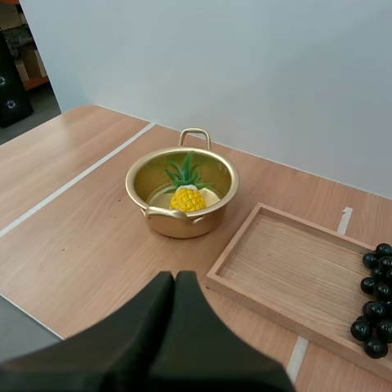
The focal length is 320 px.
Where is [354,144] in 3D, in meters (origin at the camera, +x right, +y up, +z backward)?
(0.260, 0.084, -0.505)

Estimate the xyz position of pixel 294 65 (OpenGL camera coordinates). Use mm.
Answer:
(153, 202, -483)

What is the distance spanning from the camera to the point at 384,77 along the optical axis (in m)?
0.42

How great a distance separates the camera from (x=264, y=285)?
39.8 centimetres

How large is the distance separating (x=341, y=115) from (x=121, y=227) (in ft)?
1.26

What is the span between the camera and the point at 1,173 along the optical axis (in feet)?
1.97

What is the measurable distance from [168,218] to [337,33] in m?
0.34

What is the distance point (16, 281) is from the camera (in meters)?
0.42

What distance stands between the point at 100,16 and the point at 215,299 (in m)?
0.57

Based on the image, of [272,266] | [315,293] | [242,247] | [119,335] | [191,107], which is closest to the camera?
[119,335]

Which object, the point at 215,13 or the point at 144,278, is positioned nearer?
the point at 144,278

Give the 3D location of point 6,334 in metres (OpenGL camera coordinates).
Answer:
(-0.625, -0.458, -1.067)

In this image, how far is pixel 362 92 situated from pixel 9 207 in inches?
22.96

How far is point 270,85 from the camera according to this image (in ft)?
1.72

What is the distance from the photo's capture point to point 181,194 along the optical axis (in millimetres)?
456

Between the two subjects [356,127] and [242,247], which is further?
[356,127]

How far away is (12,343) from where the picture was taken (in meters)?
1.04

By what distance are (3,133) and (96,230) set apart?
6.039ft

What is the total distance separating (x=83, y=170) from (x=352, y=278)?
0.49m

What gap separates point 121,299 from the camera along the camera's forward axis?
15.74 inches

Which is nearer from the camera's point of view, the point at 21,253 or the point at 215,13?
the point at 21,253

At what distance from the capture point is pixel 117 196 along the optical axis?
1.792 feet

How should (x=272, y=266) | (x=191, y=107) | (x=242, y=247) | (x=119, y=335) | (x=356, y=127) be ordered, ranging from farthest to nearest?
(x=191, y=107), (x=356, y=127), (x=242, y=247), (x=272, y=266), (x=119, y=335)
